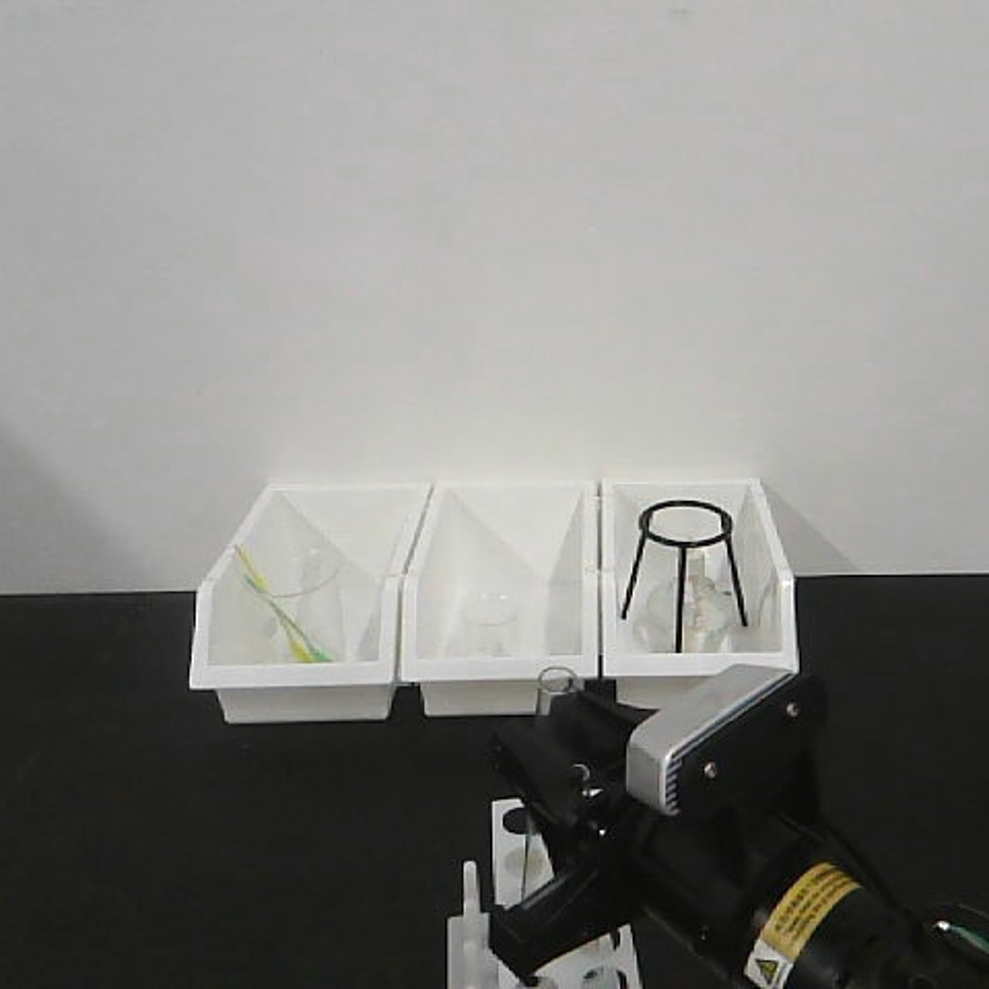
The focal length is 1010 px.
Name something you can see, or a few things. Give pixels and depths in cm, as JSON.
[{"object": "glass conical flask", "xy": [707, 621], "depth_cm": 90.5}, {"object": "glass beaker with yellow rod", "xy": [303, 588], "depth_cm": 98.9}, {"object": "black wire tripod stand", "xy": [724, 536], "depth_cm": 98.8}, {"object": "small glass beaker", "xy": [491, 619], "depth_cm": 94.5}]
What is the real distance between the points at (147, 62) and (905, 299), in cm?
66.9
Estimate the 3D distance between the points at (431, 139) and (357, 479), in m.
0.32
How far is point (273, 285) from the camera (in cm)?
89.6
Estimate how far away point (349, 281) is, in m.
0.89
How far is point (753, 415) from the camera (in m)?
0.96
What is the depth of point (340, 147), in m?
0.85
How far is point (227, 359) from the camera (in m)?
0.92
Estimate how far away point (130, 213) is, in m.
0.87
